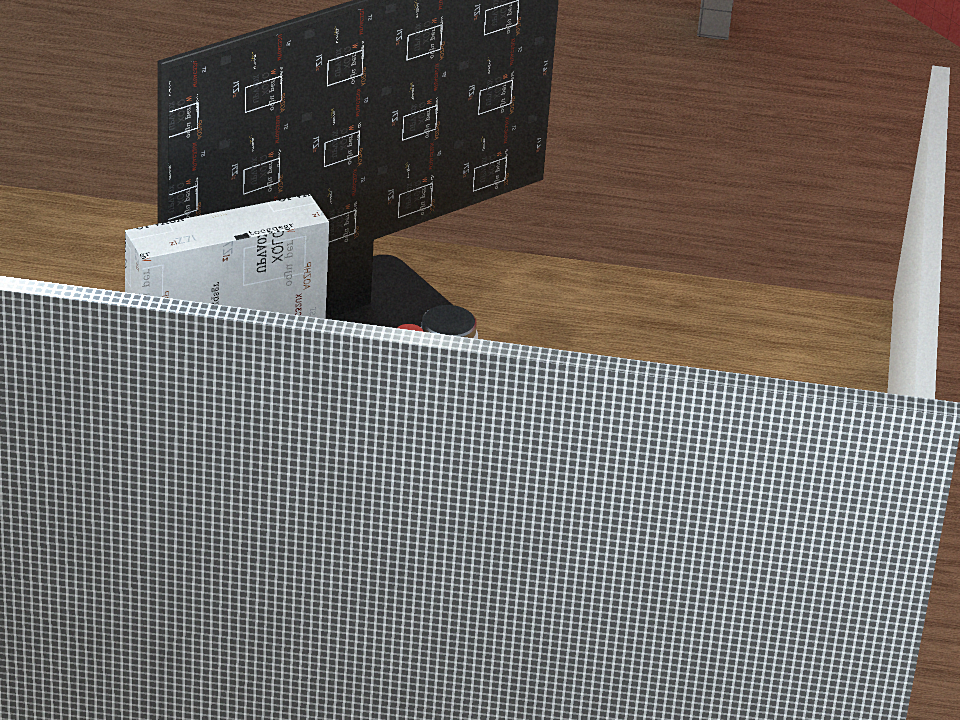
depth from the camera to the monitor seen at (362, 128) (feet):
11.8
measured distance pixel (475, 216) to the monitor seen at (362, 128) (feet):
6.6
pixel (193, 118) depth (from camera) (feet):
11.3
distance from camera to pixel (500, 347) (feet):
9.3
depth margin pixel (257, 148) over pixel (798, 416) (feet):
2.4
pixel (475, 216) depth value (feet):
18.4
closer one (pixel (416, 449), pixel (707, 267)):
pixel (416, 449)
